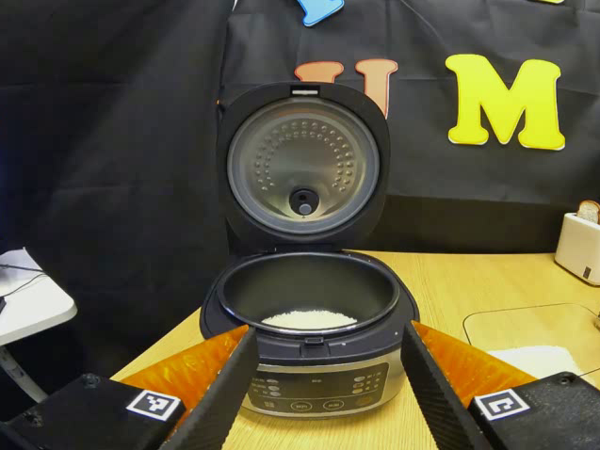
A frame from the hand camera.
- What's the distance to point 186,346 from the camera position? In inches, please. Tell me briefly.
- I'd say 14.5 inches.
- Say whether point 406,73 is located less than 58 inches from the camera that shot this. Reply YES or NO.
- YES
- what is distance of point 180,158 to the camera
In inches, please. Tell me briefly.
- About 34.5 inches from the camera.
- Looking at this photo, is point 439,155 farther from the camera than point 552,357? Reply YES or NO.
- YES
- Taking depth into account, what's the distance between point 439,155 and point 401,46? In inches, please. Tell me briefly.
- About 14.8 inches.
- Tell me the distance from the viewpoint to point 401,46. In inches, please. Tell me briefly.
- Looks like 25.9 inches.
